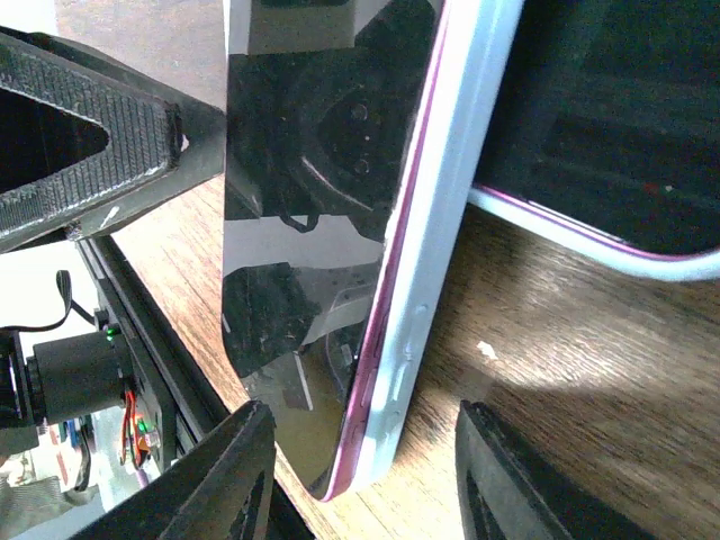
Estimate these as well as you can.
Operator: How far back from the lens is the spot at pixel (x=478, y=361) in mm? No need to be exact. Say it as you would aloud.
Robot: Ninety-four millimetres.
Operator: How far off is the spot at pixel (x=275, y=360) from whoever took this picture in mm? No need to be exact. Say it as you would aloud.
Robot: One hundred twenty-one millimetres.
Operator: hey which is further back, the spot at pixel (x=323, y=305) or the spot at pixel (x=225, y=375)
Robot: The spot at pixel (x=225, y=375).
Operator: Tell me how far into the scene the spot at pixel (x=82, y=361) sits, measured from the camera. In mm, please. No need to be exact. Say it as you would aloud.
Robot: Three hundred twenty-six millimetres.
